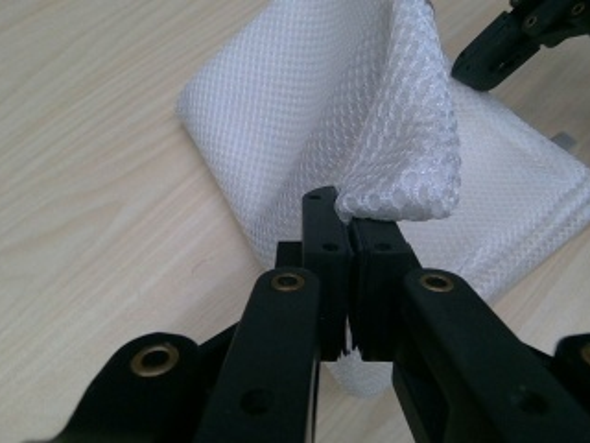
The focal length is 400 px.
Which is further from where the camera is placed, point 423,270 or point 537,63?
point 537,63

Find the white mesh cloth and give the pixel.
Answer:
(354, 119)

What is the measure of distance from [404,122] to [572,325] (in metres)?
0.156

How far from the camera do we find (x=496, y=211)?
213 mm

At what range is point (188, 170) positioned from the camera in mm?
234

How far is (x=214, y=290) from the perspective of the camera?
0.203 m

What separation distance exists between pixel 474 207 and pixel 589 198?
0.066m

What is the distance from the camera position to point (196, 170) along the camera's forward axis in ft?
0.767

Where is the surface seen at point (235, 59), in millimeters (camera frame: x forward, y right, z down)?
(235, -35, -94)

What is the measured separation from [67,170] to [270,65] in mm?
132

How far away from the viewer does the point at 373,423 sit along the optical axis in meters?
0.175

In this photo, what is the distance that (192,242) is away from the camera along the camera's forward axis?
0.704ft

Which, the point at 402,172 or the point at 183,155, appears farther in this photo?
the point at 183,155

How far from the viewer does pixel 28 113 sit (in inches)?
9.99

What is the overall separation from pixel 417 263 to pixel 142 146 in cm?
20.3

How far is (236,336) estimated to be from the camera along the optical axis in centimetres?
6.3

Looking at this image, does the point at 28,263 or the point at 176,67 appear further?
the point at 176,67

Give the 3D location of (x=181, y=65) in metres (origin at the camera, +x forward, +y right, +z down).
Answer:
(0.270, -0.075, -0.104)
